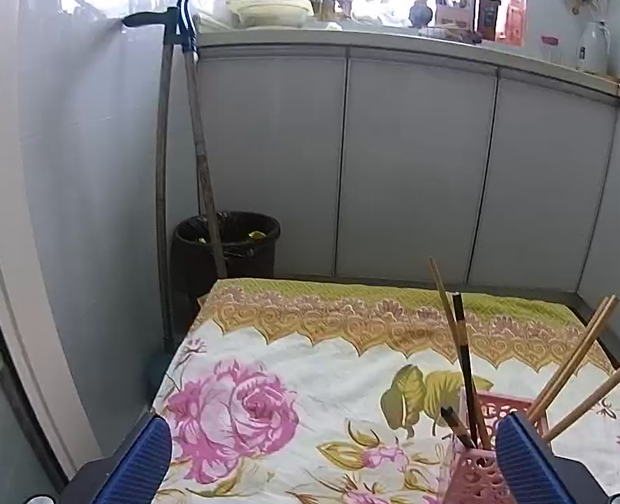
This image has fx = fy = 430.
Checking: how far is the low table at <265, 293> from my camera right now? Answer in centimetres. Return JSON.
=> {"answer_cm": 66.3}
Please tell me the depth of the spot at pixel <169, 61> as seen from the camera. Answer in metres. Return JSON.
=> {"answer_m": 0.659}
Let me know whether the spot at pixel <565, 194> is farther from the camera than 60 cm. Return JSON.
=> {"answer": true}
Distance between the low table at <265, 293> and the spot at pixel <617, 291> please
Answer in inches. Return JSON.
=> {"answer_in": 39.3}
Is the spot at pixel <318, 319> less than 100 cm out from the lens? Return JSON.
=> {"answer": true}
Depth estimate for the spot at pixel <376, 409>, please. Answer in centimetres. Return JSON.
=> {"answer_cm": 44.2}
